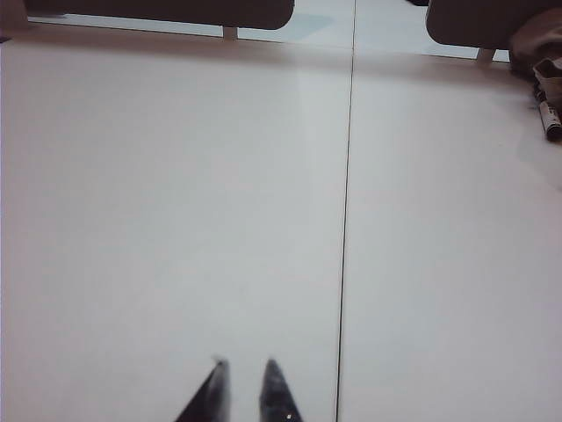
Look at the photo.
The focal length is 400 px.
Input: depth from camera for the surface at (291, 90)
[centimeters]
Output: Maybe 50.4cm.
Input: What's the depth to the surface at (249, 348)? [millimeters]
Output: About 222mm from the camera.
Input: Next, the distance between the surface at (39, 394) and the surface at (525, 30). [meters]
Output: 0.665m or so.
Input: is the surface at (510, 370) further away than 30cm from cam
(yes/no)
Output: no
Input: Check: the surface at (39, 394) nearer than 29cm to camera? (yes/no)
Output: yes
